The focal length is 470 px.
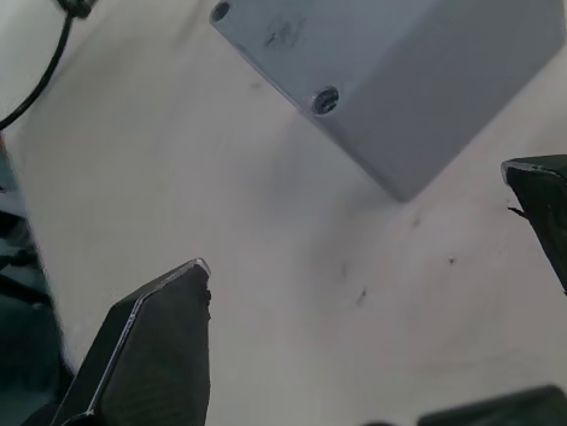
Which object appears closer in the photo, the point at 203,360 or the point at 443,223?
the point at 203,360

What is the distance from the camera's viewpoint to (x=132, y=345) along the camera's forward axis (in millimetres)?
78

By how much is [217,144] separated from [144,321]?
0.118 meters

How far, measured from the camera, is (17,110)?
269 mm

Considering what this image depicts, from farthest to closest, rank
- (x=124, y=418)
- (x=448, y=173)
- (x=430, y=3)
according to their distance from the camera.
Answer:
(x=448, y=173), (x=430, y=3), (x=124, y=418)

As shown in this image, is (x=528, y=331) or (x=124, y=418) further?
(x=528, y=331)

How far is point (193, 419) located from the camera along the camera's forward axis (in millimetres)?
83

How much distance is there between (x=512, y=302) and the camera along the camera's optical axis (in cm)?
11.8

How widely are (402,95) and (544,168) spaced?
43 millimetres

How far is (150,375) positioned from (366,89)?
75 millimetres

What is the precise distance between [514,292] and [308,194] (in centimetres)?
7.1

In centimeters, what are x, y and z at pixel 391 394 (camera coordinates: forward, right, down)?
(12.0, 2.8, 4.6)

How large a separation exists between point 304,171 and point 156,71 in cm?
11.0

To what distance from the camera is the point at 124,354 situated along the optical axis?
0.249 feet

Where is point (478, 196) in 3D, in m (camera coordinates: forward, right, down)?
(0.134, 0.057, -0.005)

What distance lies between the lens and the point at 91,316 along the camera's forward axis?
7.03 inches

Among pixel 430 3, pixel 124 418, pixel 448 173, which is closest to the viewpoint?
pixel 124 418

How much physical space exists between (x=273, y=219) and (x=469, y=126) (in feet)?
0.227

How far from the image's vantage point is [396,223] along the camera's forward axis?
0.142 m

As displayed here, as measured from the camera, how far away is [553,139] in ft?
0.429

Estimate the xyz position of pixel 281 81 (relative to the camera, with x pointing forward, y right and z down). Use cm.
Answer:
(11.8, 0.0, -3.3)

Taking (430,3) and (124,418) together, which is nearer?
(124,418)

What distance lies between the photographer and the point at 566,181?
0.076m
